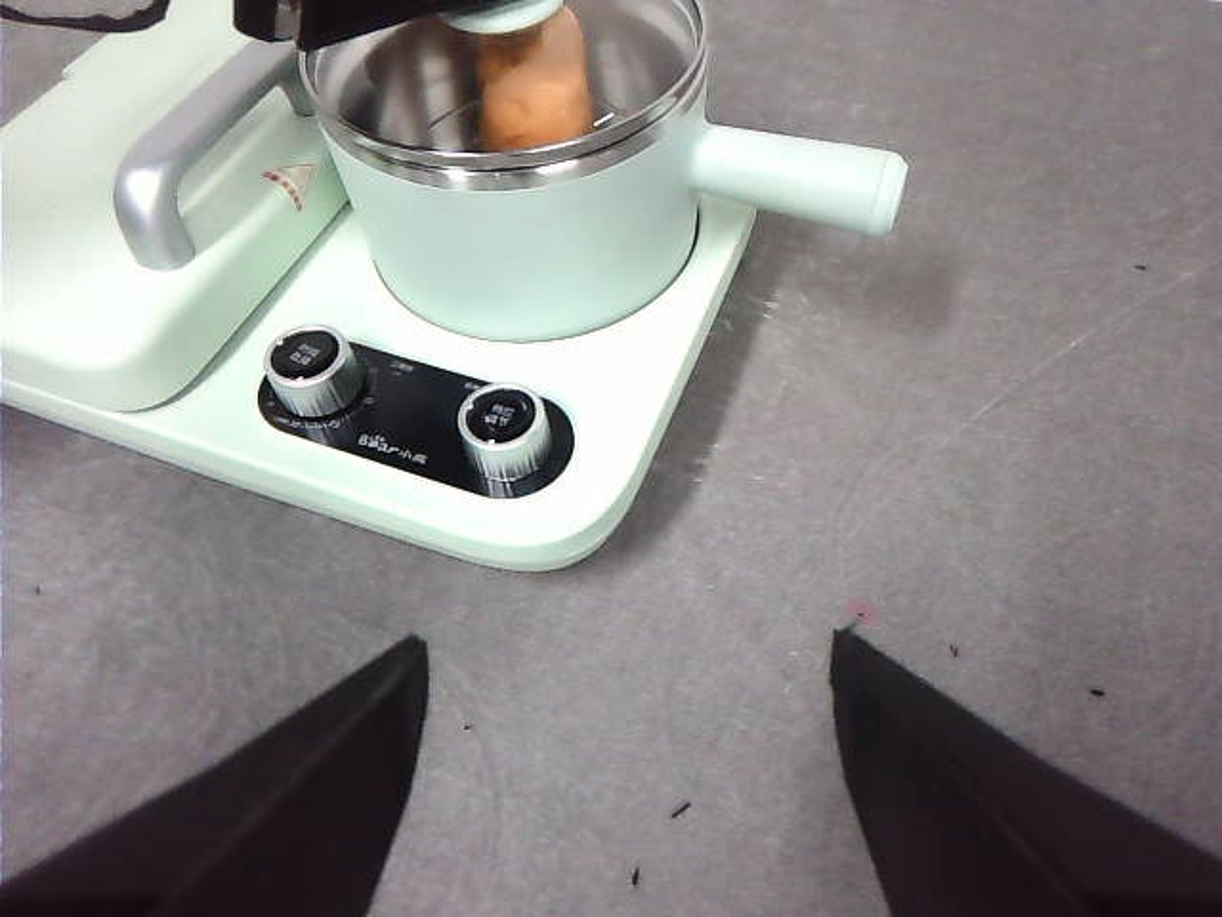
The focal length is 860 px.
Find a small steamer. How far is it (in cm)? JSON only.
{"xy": [545, 218], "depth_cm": 31.6}
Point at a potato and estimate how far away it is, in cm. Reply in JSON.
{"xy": [531, 86], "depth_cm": 33.5}
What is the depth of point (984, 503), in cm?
37.8
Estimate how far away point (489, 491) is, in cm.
32.3
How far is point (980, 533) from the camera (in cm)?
36.9
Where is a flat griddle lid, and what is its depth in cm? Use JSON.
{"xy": [77, 251], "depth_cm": 35.7}
